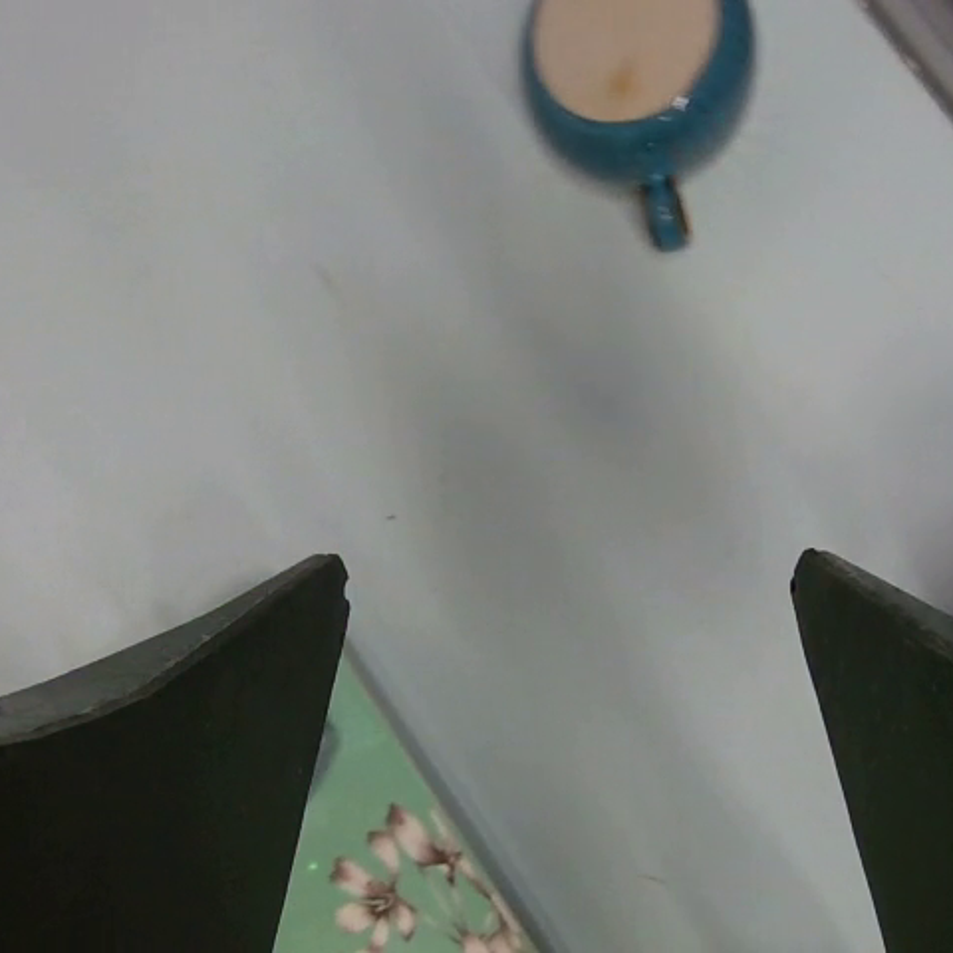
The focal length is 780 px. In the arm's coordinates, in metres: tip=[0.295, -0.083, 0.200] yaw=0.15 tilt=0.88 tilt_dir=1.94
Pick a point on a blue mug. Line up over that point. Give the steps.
Blue mug: pixel (580, 78)
Going straight down, the gripper lands at: (689, 506)
Offset right in the image ≈ -0.028 m
Offset up in the image ≈ 0.152 m
Image right, in the arm's axes = (cos(yaw), sin(yaw)) = (cos(0.15), sin(0.15)) = (0.989, 0.149)
Image up, in the arm's axes = (-sin(yaw), cos(yaw)) = (-0.149, 0.989)
Move = offset right × image right + offset up × image up = -0.028 × (0.989, 0.149) + 0.152 × (-0.149, 0.989) = (-0.050, 0.146) m
Target = tip + move = (0.295, -0.083) + (-0.050, 0.146) = (0.245, 0.063) m
Distance to move = √((-0.050)² + 0.146²) = 0.154 m
Lined up before moving (within 0.02 m)? 0.154 ≥ 0.02, so no
